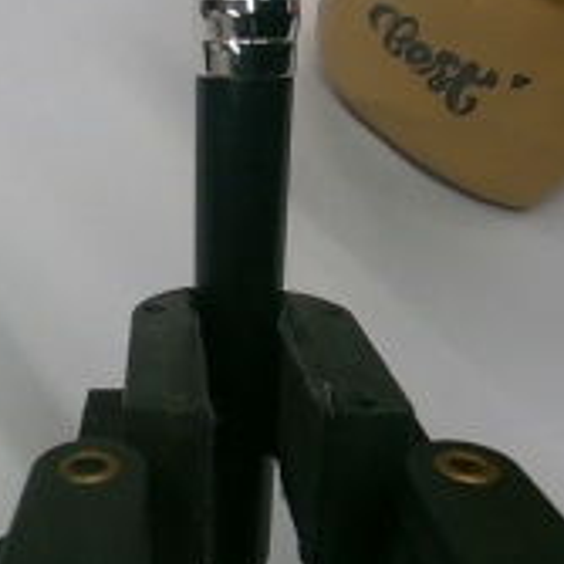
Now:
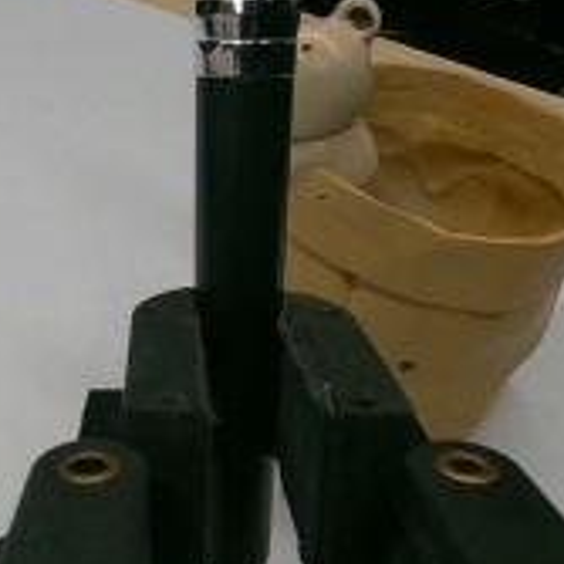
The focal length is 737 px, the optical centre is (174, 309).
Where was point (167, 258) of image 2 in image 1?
out of view
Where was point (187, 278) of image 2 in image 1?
out of view
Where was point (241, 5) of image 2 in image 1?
moved
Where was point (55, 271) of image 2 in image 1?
out of view
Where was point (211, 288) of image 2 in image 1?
on the gripper
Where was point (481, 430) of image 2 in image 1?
out of view
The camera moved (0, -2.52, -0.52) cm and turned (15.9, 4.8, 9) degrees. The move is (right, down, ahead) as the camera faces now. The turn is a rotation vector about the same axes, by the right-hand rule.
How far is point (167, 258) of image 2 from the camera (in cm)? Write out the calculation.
Same point in image 1: out of view, so can't triangulate
Depth by eye: about 25.2 cm
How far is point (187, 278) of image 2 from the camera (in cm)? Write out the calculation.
Same point in image 1: out of view, so can't triangulate
Depth by eye: about 24.6 cm
